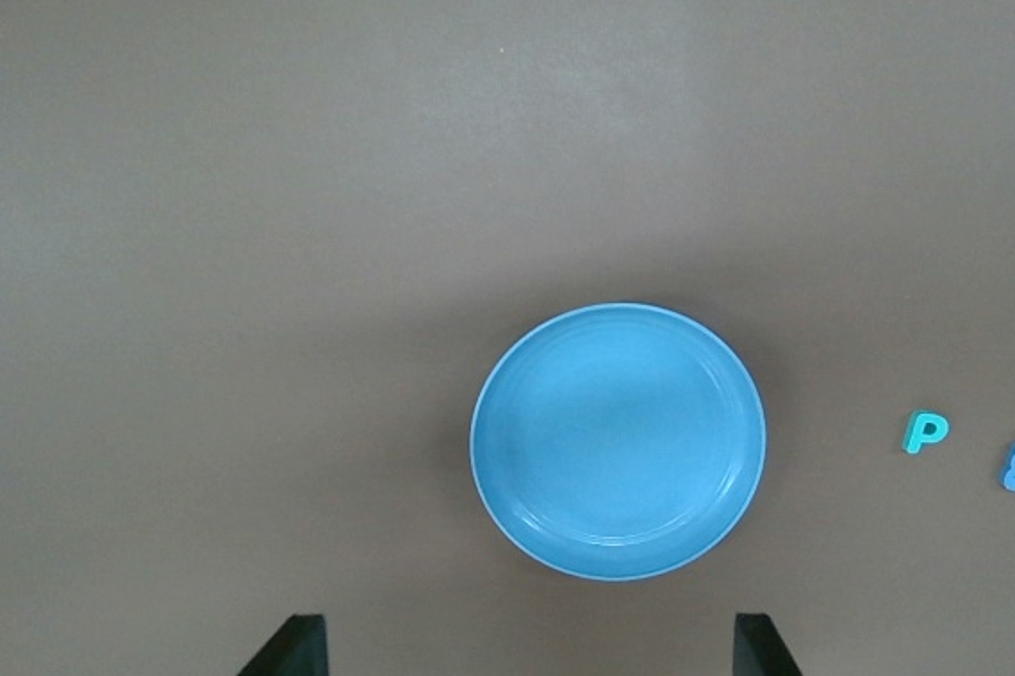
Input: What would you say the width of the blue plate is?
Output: 20 centimetres
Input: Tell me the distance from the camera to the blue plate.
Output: About 48 centimetres from the camera.
